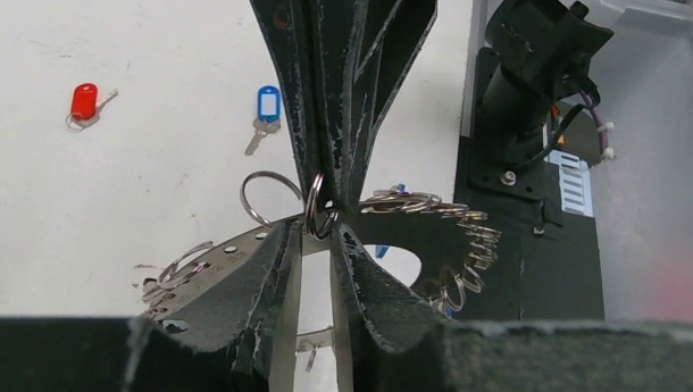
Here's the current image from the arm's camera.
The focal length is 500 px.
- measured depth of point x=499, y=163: 0.463 m
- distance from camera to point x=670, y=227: 0.460 m
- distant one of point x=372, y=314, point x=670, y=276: point x=670, y=276
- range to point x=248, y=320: 0.076 m
